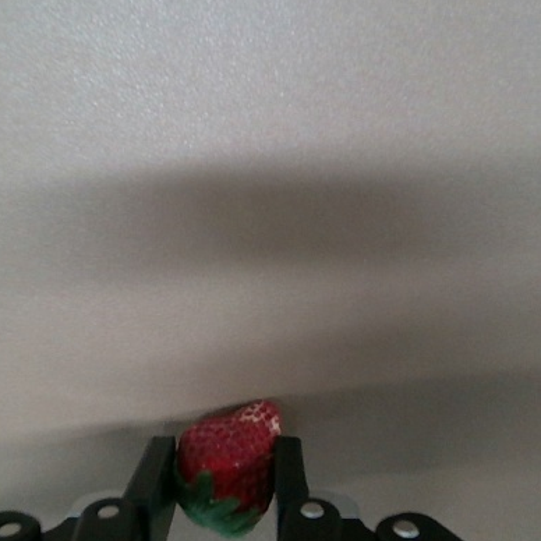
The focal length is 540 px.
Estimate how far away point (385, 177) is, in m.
0.149
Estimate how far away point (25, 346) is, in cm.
16.0
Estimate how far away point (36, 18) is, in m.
0.139
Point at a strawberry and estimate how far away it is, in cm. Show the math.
Position in the image: (226, 451)
Endpoints: (218, 532), (231, 411)
Span in pixels = √((231 - 218)² + (532 - 411)²) = 122 px
Physical span ≈ 3.2 cm
Depth = focal length × physical span / span in pixels = 540 × 3.2 / 122 = 14.2 cm
